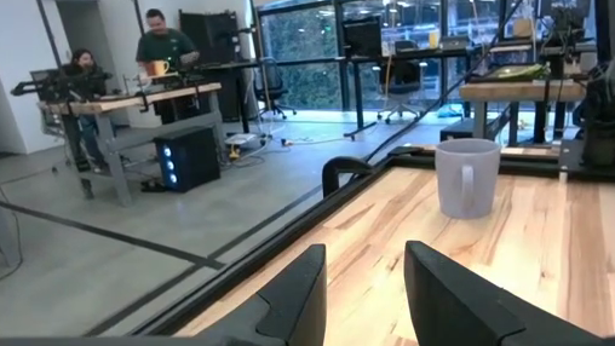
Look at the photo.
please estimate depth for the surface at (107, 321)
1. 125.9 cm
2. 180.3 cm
2. 180.3 cm
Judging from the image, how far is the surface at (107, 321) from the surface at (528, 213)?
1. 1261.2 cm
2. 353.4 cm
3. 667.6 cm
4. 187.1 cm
4. 187.1 cm
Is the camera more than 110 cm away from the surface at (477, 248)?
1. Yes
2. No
2. No
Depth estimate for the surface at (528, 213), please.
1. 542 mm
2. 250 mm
1. 542 mm
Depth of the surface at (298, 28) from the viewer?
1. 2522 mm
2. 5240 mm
2. 5240 mm
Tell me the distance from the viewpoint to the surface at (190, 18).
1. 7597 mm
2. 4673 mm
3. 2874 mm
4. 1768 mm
2. 4673 mm
